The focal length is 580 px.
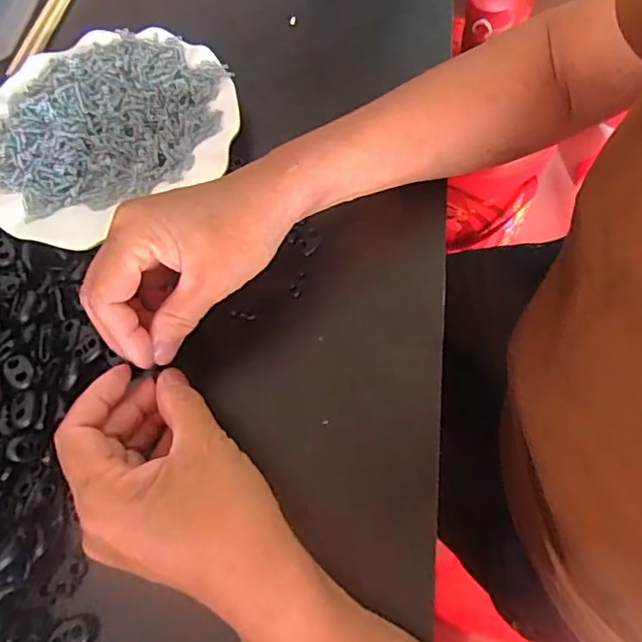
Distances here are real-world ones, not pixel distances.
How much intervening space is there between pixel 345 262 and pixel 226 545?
176 mm

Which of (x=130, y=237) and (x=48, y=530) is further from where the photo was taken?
(x=48, y=530)

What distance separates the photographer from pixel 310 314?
36.6 centimetres

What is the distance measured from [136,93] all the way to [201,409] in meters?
0.244

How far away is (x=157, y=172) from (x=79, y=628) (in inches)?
10.46

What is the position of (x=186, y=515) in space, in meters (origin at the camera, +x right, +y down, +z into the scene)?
(-0.057, 0.081, 0.273)

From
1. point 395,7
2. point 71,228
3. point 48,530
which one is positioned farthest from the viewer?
point 395,7

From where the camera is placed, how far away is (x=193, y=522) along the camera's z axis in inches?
10.72

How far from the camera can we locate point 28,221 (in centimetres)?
39.4

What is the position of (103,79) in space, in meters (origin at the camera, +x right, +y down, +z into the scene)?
(-0.158, -0.179, 0.413)

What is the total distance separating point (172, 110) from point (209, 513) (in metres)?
0.278

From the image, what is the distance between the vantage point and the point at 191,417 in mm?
302

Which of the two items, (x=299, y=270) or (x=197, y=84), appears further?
(x=197, y=84)

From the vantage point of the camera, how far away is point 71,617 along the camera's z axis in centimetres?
32.8

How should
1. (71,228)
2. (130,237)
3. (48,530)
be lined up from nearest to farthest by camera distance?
(130,237), (48,530), (71,228)

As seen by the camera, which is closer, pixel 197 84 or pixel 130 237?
pixel 130 237

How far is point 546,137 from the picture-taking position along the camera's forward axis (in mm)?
362

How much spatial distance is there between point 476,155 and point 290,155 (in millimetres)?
122

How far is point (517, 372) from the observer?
39.0 cm

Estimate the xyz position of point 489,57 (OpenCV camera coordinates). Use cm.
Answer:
(10.5, -16.5, 33.3)

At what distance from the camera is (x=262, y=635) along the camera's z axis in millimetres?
263

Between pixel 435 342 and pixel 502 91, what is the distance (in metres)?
0.159

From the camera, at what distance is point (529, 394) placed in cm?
36.6
